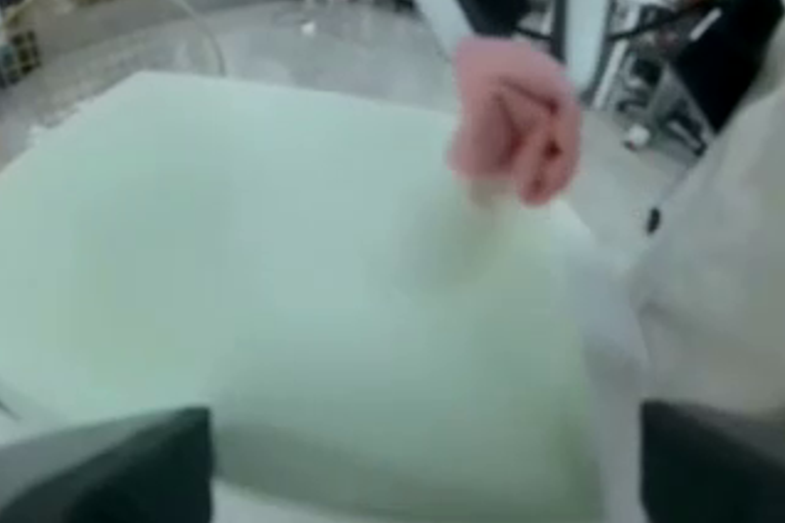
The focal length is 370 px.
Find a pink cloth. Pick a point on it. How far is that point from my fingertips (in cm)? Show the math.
Where the fingertips would meet: pixel (461, 401), depth ≈ 11.0 cm
Pink cloth: pixel (517, 139), depth ≈ 13.0 cm
Ahead = object depth − fingertip depth = 13.0 − 11.0 = 2.0 cm
Right of the fingertips ≈ 2.1 cm
Down from the fingertips ≈ -8.6 cm
Distance = √(ahead² + right² + down²) = √(2.0² + 2.1² + (-8.6)²) = 9.1 cm
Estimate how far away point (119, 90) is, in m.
0.221
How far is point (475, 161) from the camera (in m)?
0.134
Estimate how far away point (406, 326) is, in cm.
13.0
